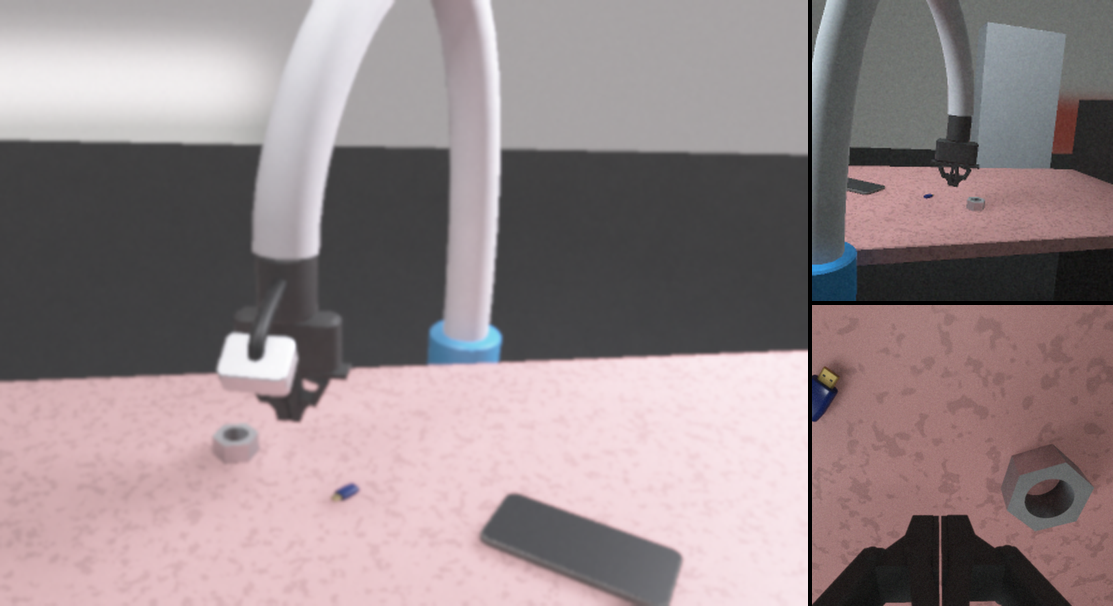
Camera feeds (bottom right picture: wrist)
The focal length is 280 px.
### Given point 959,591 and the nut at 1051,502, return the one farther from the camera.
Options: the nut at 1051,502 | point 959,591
the nut at 1051,502

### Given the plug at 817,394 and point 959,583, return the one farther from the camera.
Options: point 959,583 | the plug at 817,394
the plug at 817,394

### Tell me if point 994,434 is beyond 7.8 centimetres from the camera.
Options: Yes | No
Yes

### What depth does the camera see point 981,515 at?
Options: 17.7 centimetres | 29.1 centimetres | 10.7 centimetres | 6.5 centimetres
17.7 centimetres

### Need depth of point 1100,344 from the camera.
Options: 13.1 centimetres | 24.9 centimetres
13.1 centimetres

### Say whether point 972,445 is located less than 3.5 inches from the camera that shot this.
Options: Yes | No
No

